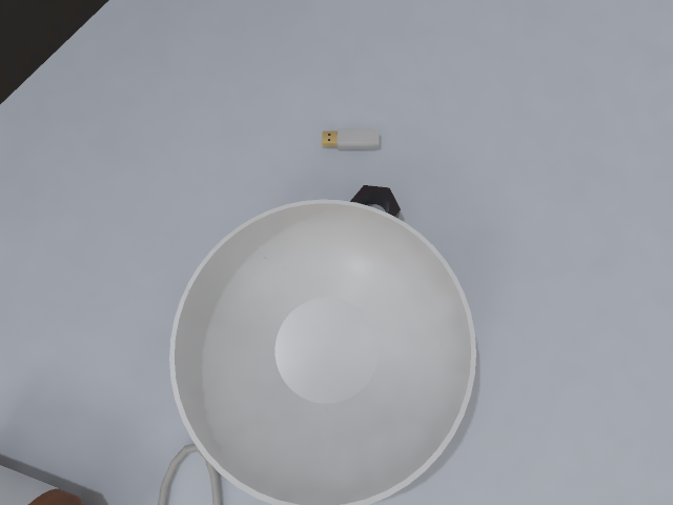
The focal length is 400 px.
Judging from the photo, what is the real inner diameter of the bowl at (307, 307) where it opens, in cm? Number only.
15.6
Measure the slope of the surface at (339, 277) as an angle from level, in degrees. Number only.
27
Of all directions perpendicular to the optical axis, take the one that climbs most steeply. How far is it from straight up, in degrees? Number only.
70
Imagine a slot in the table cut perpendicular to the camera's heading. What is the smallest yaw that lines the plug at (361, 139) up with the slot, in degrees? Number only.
1
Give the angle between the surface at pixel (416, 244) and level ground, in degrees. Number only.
84
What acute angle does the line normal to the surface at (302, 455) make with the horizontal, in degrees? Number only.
47
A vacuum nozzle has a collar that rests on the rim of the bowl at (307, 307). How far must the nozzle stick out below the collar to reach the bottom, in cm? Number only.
5.6
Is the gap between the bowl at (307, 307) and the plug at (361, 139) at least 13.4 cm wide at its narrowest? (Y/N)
N
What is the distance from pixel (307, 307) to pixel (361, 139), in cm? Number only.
13.7
